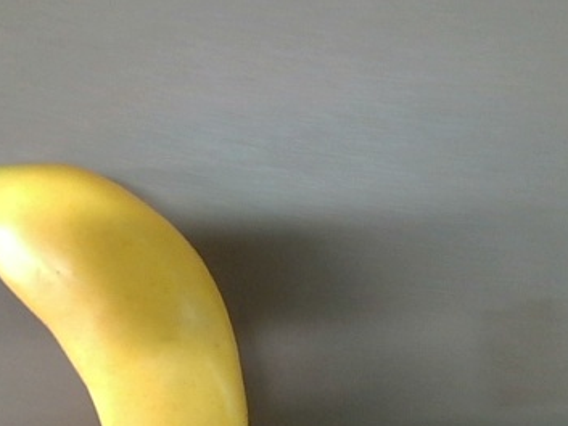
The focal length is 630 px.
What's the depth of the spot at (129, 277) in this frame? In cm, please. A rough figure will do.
12 cm
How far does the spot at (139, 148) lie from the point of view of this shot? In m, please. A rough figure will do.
0.17 m
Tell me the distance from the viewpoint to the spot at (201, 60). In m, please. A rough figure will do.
0.17 m
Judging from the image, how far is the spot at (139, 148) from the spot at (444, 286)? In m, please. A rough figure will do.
0.09 m
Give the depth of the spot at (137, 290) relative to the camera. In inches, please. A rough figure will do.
5 in
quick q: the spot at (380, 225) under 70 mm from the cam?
no
